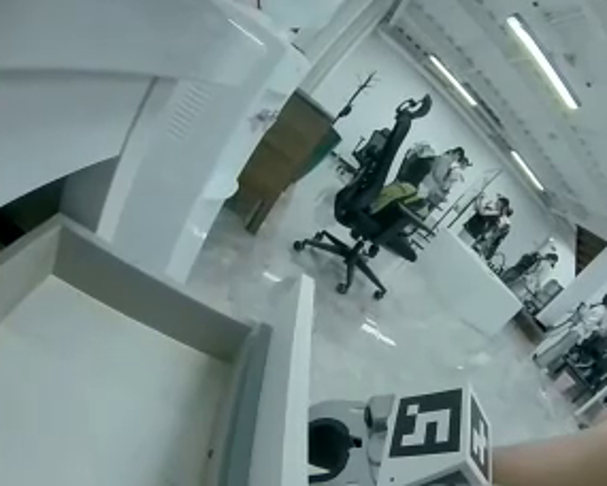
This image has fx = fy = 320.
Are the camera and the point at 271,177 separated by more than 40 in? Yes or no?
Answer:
Yes.
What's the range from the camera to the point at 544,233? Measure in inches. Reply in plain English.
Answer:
In this image, the depth of the point at 544,233 is roughly 169.4 in.
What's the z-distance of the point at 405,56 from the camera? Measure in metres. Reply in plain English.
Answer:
Along the camera's viewing axis, the point at 405,56 is 5.117 m out.
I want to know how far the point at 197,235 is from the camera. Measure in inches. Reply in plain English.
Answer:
The range from the camera to the point at 197,235 is 41.8 in.
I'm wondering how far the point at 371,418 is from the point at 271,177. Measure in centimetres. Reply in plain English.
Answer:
The 3D distance between the point at 271,177 and the point at 371,418 comes to 172.2 cm.
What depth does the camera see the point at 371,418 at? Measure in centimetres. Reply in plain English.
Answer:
Along the camera's viewing axis, the point at 371,418 is 22.3 cm out.
